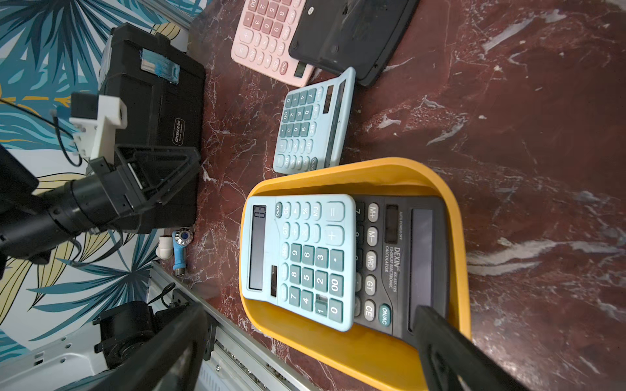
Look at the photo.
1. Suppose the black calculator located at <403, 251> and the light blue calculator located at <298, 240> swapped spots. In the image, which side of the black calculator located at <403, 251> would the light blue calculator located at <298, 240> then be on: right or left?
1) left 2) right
2
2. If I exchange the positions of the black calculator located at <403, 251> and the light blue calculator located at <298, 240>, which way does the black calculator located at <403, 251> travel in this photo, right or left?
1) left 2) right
1
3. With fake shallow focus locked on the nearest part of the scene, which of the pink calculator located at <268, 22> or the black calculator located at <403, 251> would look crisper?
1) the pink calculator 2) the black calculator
2
